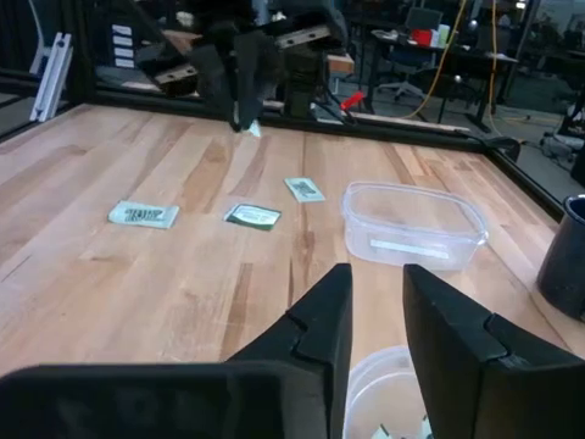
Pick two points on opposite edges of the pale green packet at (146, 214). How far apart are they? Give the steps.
Actual size ≈ 6.1 cm
Endpoints: (111, 211), (174, 218)
Size in the image = √((174 − 111)² + (218 − 211)²) = 63 px
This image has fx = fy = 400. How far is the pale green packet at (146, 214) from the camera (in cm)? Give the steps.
Distance from the camera = focal length × actual size ÷ size in the image = 400 × 6.1 ÷ 63 = 38.7 cm
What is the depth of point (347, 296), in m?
0.085
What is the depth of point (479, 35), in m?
4.088
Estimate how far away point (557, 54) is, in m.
3.998
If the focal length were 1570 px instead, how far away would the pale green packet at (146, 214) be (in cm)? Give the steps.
Distance from the camera = focal length × actual size ÷ size in the image = 1570 × 6.1 ÷ 63 = 152.0 cm
